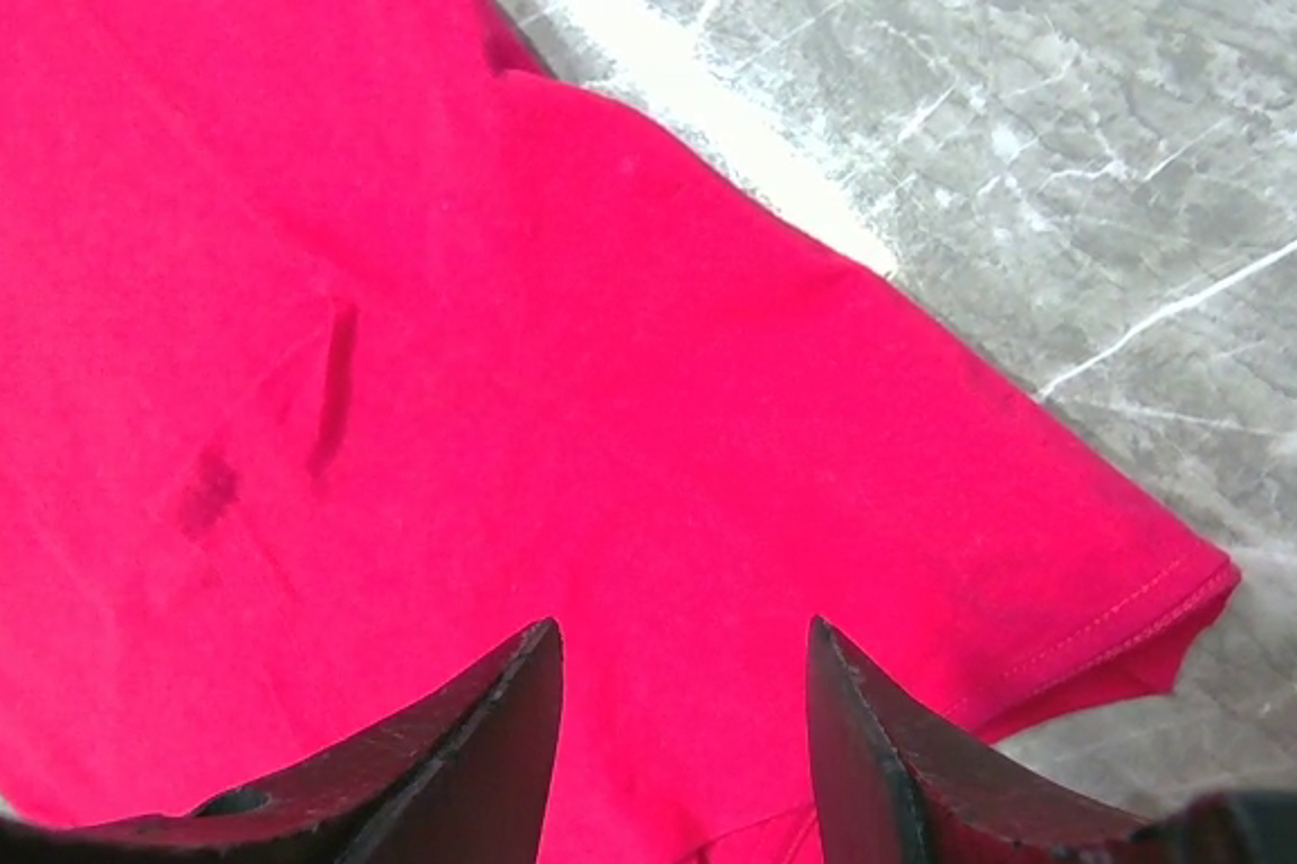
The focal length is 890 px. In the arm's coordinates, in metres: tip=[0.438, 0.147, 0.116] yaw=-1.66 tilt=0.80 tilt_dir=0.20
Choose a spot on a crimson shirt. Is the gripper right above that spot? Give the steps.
Crimson shirt: at (537, 337)
Spot straight below the gripper: (793, 564)
Offset right in the picture ≈ -0.074 m
Offset up in the picture ≈ 0.063 m
Picture right, in the arm's axes = (cos(yaw), sin(yaw)) = (cos(-1.66), sin(-1.66)) = (-0.089, -0.996)
Picture up, in the arm's axes = (-sin(yaw), cos(yaw)) = (0.996, -0.089)
Move = offset right × picture right + offset up × picture up = -0.074 × (-0.089, -0.996) + 0.063 × (0.996, -0.089) = (0.069, 0.068) m
New position = tip + move = (0.438, 0.147) + (0.069, 0.068) = (0.507, 0.215) m
Length of the move = √(0.069² + 0.068²) = 0.097 m
Lined up (within 0.02 m)? 0.097 ≥ 0.02, so no
